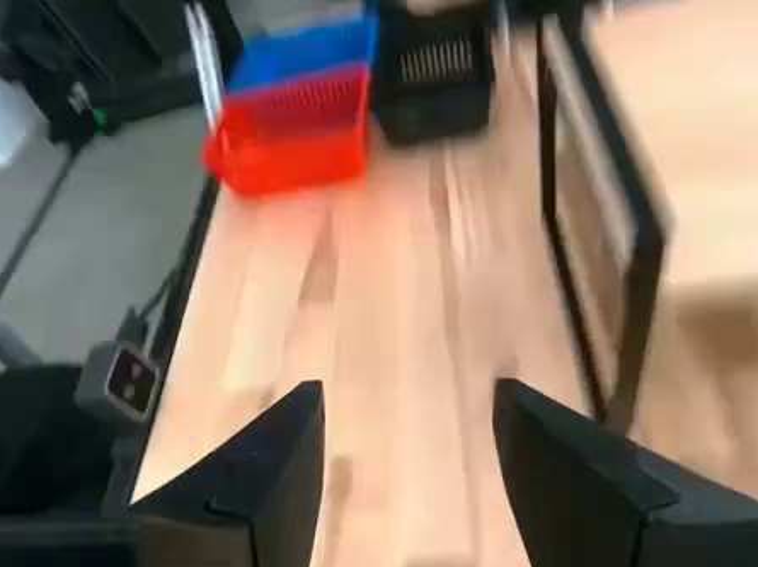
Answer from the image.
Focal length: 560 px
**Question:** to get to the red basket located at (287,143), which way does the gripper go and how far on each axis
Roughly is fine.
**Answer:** 8cm to the left, 2cm up, 43cm forward

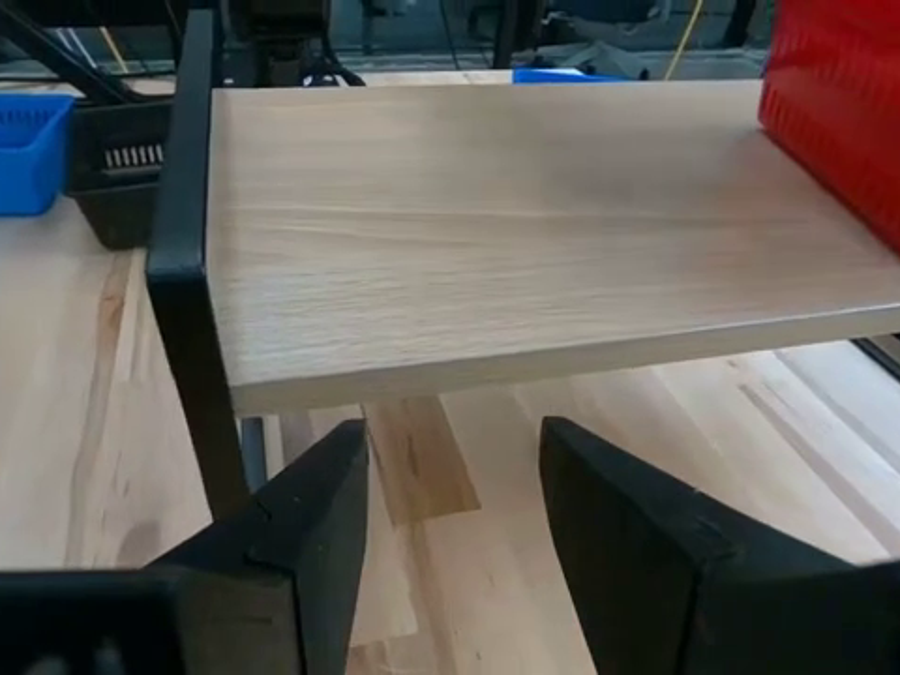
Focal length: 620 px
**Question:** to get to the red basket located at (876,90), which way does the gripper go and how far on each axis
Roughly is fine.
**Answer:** 15cm to the right, 6cm up, 13cm forward

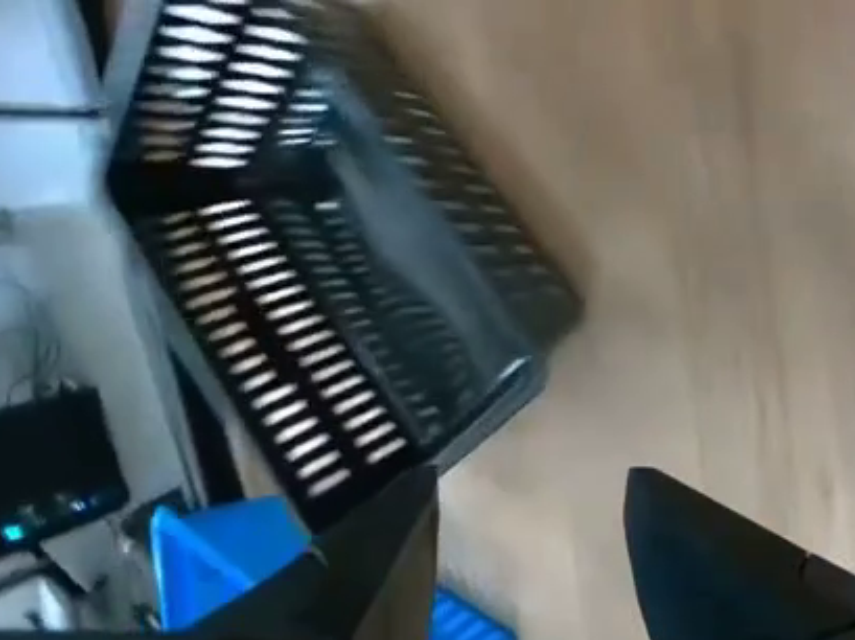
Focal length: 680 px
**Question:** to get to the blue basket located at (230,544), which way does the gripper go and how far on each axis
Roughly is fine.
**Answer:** 11cm to the left, 9cm down, 13cm forward

